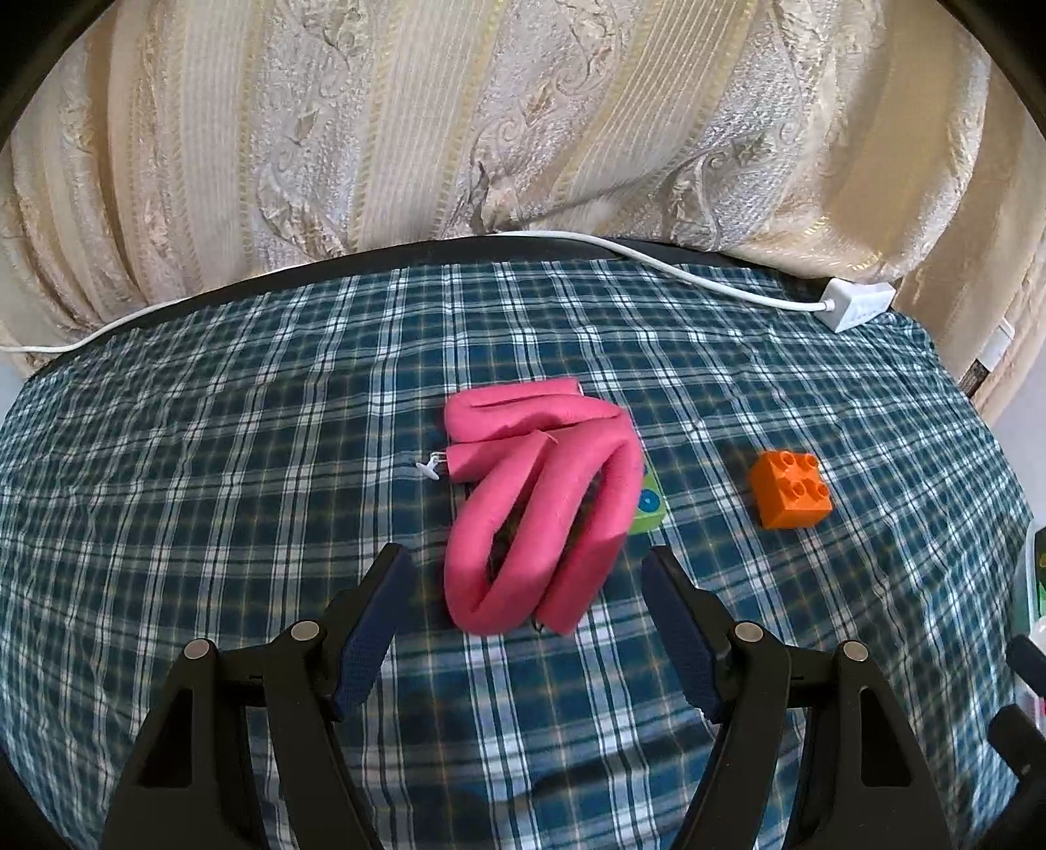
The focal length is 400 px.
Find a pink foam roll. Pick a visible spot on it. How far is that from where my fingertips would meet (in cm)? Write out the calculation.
Where the fingertips would meet: pixel (523, 548), depth ≈ 13.1 cm
Pink foam roll: pixel (543, 504), depth ≈ 12.1 cm
Forward = object depth − fingertip depth = 12.1 − 13.1 = -1.0 cm
Right of the fingertips ≈ 0.6 cm
Down from the fingertips ≈ -1.6 cm
Total distance = √(forward² + right² + down²) = √((-1.0)² + 0.6² + (-1.6)²) = 2.0 cm
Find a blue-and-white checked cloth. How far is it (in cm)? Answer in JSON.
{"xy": [262, 406], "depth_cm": 18.2}
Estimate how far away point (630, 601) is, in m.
0.135
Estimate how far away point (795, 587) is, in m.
0.137
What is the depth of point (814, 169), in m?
0.253
